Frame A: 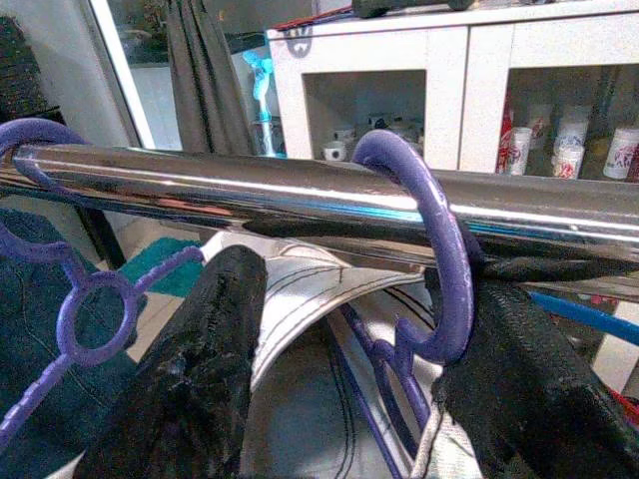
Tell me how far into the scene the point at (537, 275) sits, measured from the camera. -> Its depth is about 3.1 inches.
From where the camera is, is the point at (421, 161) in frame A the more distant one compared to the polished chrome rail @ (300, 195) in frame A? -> No
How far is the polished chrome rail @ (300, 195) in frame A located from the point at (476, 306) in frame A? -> My estimate is 2.0 inches.
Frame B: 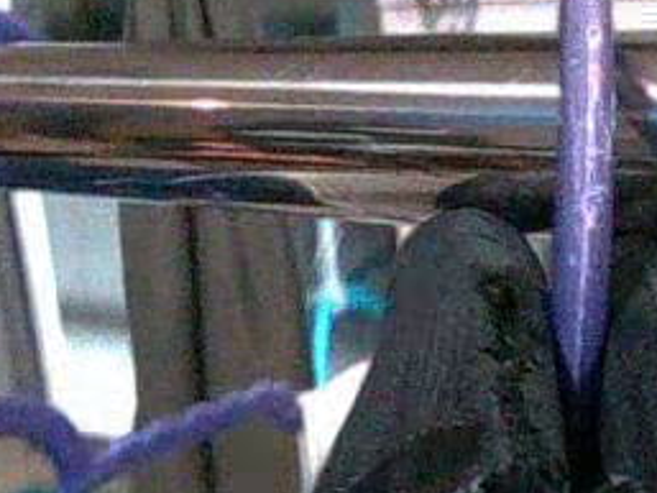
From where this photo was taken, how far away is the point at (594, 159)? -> Depth: 3.4 inches.
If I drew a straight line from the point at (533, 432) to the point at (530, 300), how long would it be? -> 0.6 inches
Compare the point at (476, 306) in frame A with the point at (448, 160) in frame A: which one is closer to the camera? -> The closer one is the point at (476, 306) in frame A.
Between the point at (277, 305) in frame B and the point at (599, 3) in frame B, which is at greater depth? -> The more distant is the point at (277, 305) in frame B.
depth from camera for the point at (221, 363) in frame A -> It's about 2.6 inches away.
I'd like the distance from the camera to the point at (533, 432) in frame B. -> The camera is 2.5 inches from the point at (533, 432) in frame B.
